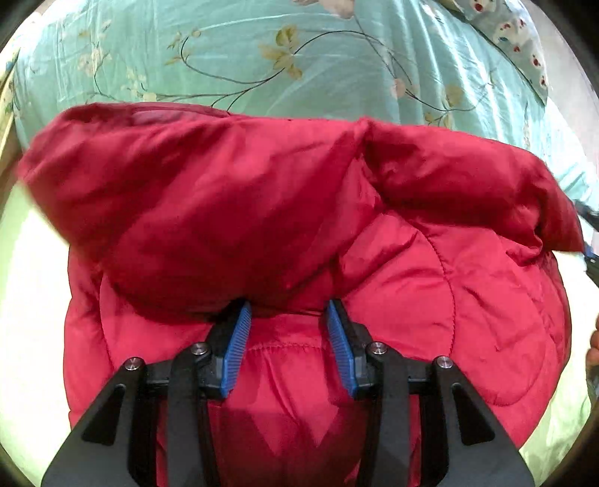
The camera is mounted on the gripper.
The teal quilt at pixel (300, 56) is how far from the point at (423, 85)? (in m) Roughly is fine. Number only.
0.16
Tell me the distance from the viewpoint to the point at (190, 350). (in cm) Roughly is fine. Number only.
7
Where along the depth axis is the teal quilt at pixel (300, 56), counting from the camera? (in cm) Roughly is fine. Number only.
18
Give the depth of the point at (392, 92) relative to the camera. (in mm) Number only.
214
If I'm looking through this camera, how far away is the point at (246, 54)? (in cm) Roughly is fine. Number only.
17
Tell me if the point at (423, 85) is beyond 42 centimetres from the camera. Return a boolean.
False
